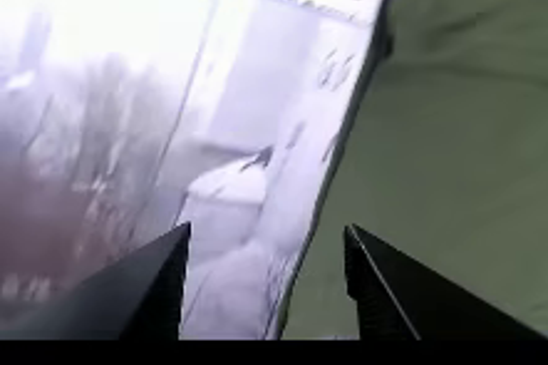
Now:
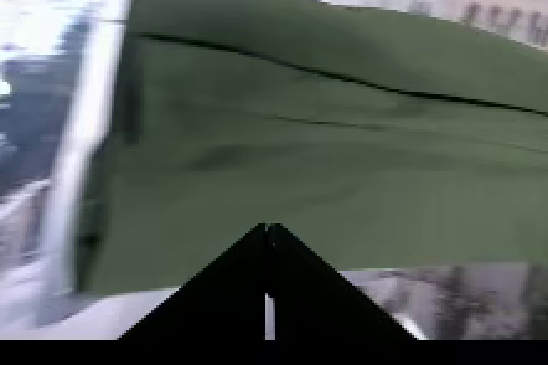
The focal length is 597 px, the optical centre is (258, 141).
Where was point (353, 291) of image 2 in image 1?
on the gripper
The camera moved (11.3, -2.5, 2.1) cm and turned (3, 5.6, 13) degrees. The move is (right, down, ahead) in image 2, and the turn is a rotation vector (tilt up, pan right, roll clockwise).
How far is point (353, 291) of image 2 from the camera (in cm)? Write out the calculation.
Same point in image 1: it moves with the camera, so can't triangulate
Estimated depth ≈ 11.8 cm
